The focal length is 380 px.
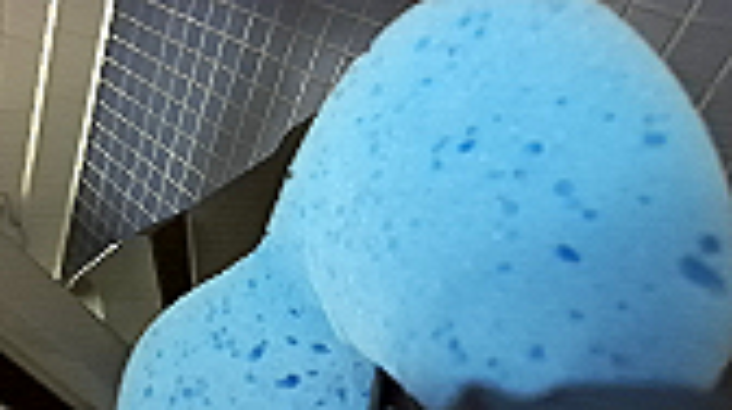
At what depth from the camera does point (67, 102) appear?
893mm

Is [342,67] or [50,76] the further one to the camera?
[50,76]

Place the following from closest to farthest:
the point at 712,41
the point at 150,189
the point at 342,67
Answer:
the point at 712,41
the point at 342,67
the point at 150,189

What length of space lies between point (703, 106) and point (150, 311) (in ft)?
2.022

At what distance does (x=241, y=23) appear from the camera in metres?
0.665

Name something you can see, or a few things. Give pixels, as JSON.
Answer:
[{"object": "bright blue speckled sponge", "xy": [511, 220]}]

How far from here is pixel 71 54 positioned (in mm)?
855

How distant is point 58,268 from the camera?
1.082 meters

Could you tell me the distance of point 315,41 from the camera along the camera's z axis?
1.954ft

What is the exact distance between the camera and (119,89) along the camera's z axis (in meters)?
0.862

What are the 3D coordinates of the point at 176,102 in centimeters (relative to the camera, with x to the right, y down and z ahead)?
(-36.5, -21.6, 77.2)

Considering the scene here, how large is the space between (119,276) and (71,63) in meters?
0.696

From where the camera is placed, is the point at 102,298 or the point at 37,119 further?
the point at 37,119

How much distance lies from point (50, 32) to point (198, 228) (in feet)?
2.385

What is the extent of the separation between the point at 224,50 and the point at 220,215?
41.9cm

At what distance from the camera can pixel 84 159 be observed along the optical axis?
38.04 inches

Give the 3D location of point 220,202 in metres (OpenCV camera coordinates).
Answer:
(-0.147, -0.006, 0.413)

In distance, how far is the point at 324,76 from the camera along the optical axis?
595 millimetres
